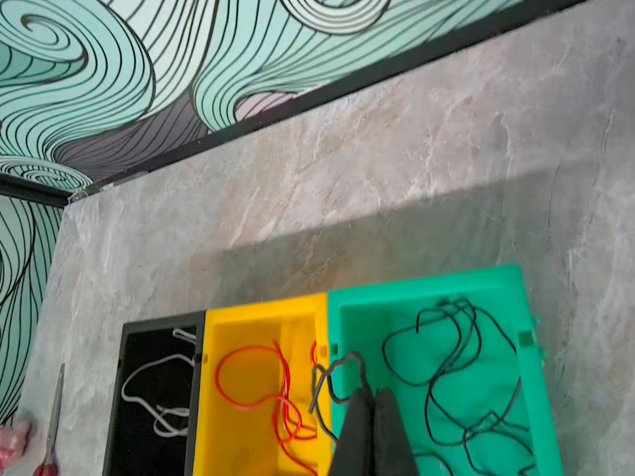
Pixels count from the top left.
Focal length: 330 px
Query: Who's farther from the camera here, point <168, 357> or point <487, 351>?
Options: point <168, 357> | point <487, 351>
Result: point <168, 357>
Query: How far from the camera would you say point <494, 112> is?
Options: 10 in | 5 in | 3 in | 7 in
Result: 10 in
Query: What's the camera's distance to point <269, 40>?
Options: 9 in | 14 in | 21 in | 32 in
Result: 14 in
Query: Point <9, 473> farther than point <340, 346> by?
Options: 11 in | 16 in
Result: 16 in
Query: Does point <573, 385> sit beyond the 4 in mark from the camera?
Options: No | Yes
Result: Yes
Query: Distance of point <269, 40> relative to point <168, 357>?
Options: 13 in | 23 in
Result: 13 in
